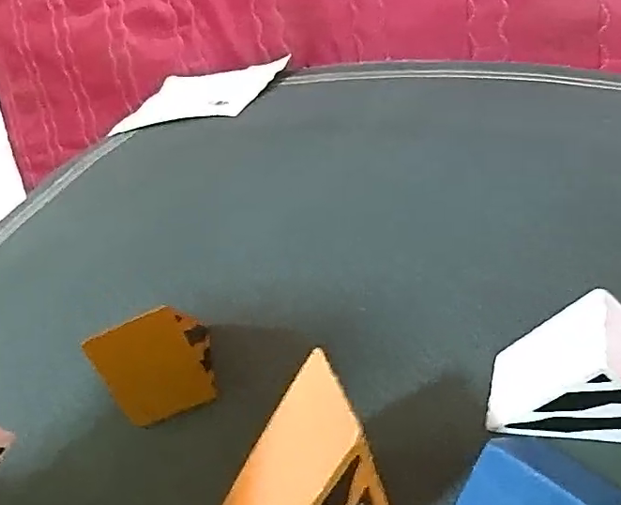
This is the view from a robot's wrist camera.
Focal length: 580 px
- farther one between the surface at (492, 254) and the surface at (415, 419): the surface at (492, 254)
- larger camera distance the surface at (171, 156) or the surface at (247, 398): the surface at (171, 156)
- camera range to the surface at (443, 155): 29.6 cm
